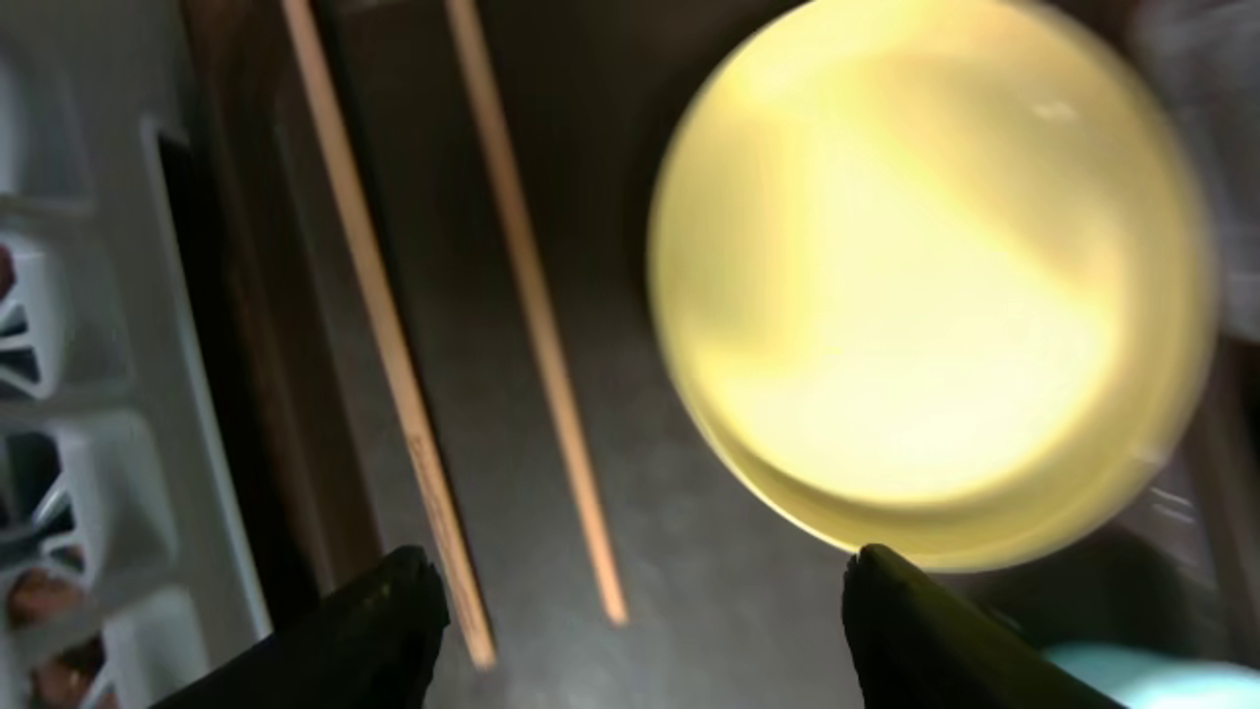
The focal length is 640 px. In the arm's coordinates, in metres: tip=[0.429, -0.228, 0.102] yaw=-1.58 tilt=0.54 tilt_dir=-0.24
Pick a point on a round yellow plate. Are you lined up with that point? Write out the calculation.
Round yellow plate: pixel (930, 276)
Going straight down, the gripper lands at: (584, 485)
Error right in the picture ≈ 0.117 m
Error up in the picture ≈ 0.070 m
Picture right, in the arm's axes = (cos(yaw), sin(yaw)) = (cos(-1.58), sin(-1.58)) = (-0.009, -1.000)
Picture up, in the arm's axes = (-sin(yaw), cos(yaw)) = (1.000, -0.009)
Move = error right × picture right + error up × picture up = 0.117 × (-0.009, -1.000) + 0.070 × (1.000, -0.009) = (0.069, -0.118) m
Goal = tip + move = (0.429, -0.228) + (0.069, -0.118) = (0.498, -0.346) m
Distance to move = √(0.069² + (-0.118)²) = 0.137 m
Lined up (within 0.02 m)? 0.137 ≥ 0.02, so no
